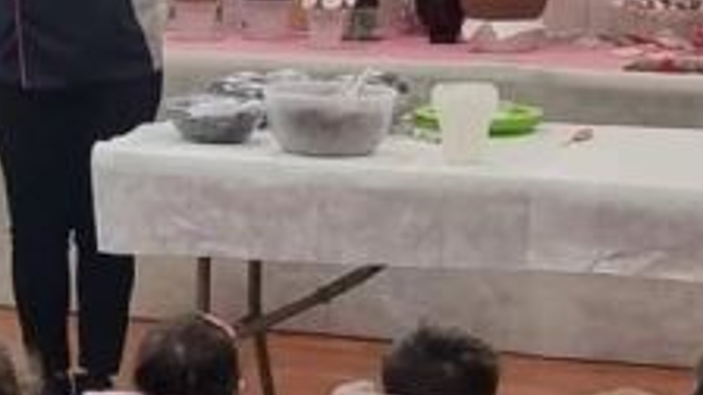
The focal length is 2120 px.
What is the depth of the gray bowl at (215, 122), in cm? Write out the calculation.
Opposite edges: (166, 111), (263, 114)
Real span ≈ 15.5 cm
Apparent span = sqrt((263 - 166)^2 + (114 - 111)^2) = 97 px
Distance from the camera = focal length * real span / apparent span = 2120 * 15.5 / 97 = 338.8 cm
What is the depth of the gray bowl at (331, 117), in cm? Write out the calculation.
Opposite edges: (264, 108), (395, 111)
Real span ≈ 20.0 cm
Apparent span = sqrt((395 - 264)^2 + (111 - 108)^2) = 131 px
Distance from the camera = focal length * real span / apparent span = 2120 * 20.0 / 131 = 323.7 cm
